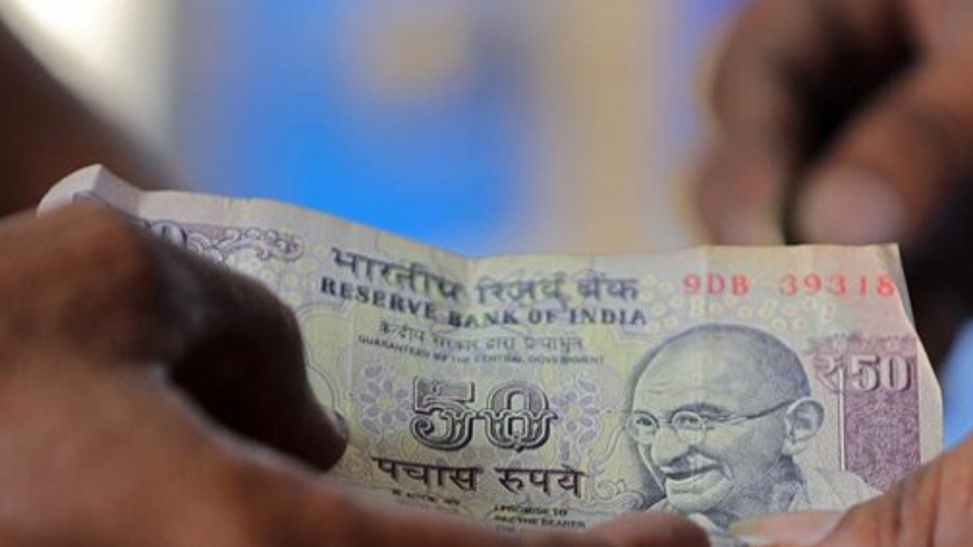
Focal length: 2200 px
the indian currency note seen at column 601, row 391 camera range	13.3 inches.
